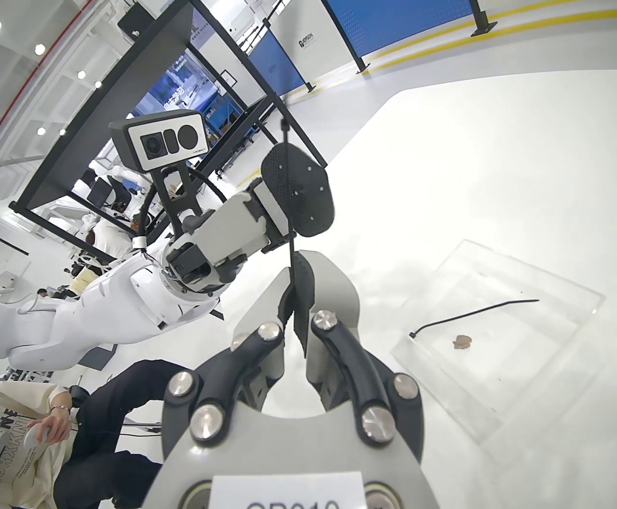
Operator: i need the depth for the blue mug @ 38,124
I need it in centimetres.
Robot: Not in this picture.
Operator: what depth is pixel 378,277 at
I need it in centimetres.
Robot: 27 centimetres.
Operator: Of pixel 248,289 and the small brown scrap @ 462,342, which is a longer way from the camera?
Robot: Pixel 248,289.
